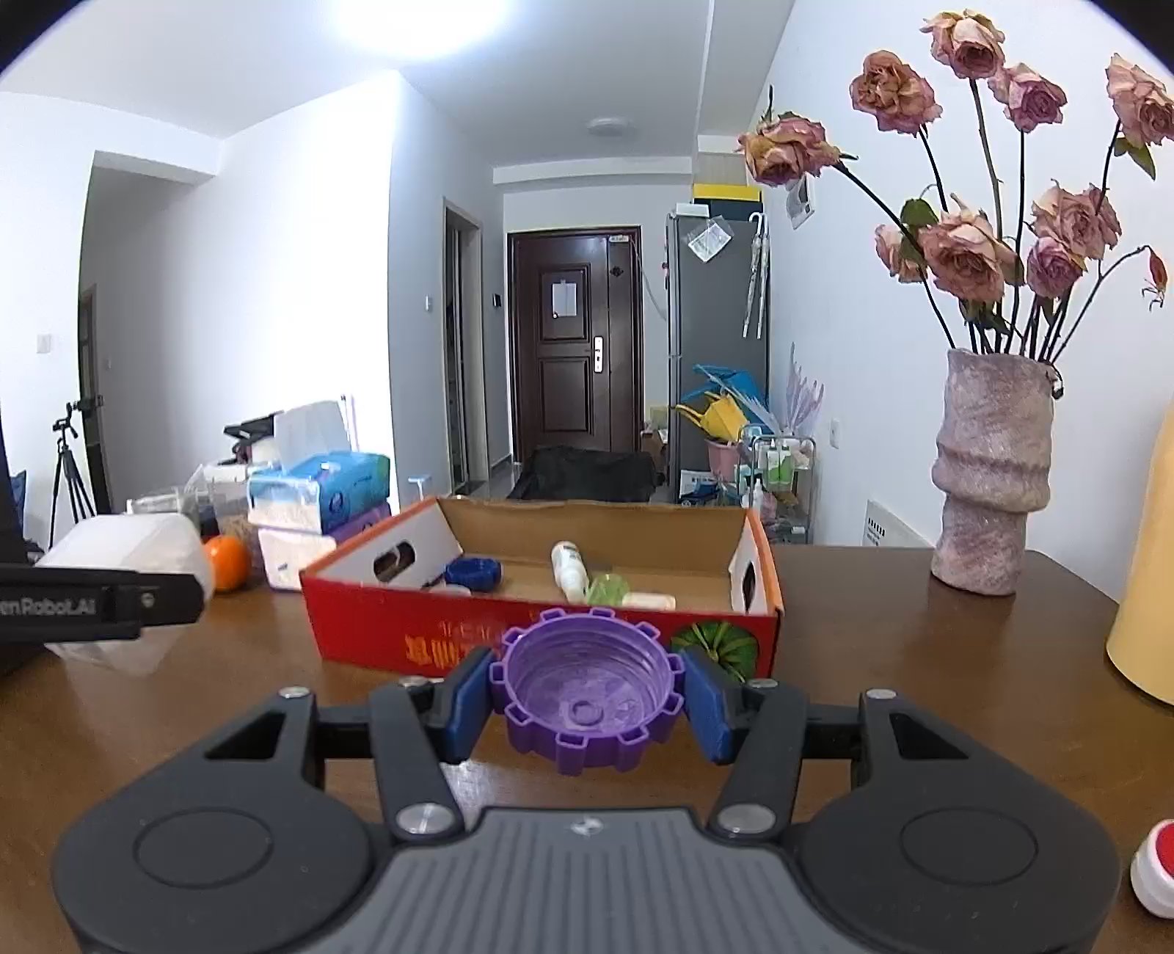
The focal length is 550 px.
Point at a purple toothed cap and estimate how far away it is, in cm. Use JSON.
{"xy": [587, 690], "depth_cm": 13.4}
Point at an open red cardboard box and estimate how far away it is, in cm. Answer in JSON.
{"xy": [367, 627], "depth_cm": 35.2}
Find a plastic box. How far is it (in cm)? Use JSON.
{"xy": [125, 549], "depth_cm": 13.7}
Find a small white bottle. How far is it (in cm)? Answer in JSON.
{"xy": [566, 568], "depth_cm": 48.5}
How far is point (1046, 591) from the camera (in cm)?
44.5
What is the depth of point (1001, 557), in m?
0.43
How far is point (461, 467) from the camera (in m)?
3.87
